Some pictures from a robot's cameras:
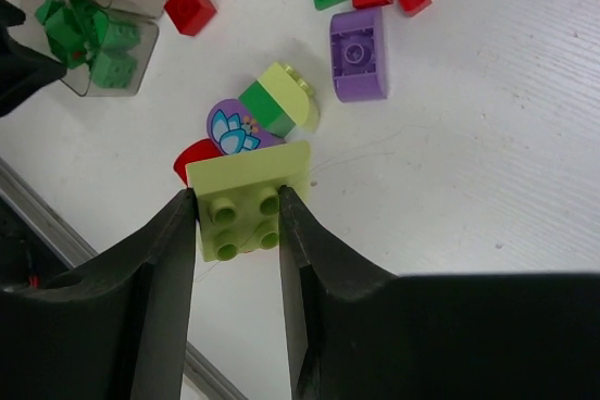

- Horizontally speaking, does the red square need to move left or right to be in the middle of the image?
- Right
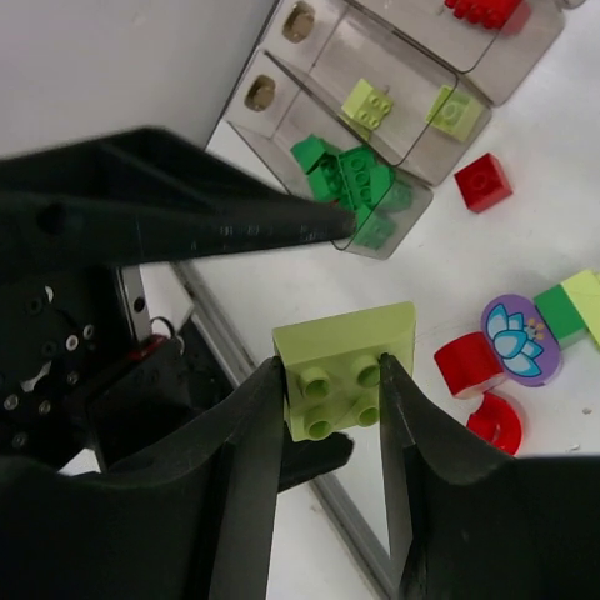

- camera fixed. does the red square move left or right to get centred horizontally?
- Left
